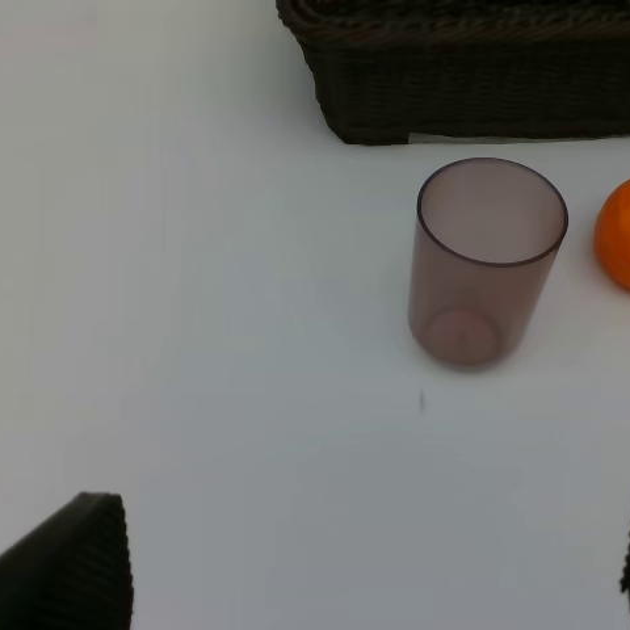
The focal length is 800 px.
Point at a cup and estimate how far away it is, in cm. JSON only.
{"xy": [494, 219], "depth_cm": 39.5}
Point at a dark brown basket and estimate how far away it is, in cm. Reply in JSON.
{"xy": [458, 68], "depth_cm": 47.3}
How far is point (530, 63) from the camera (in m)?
0.47
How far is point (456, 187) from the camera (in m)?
0.39
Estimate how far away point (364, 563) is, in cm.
37.2
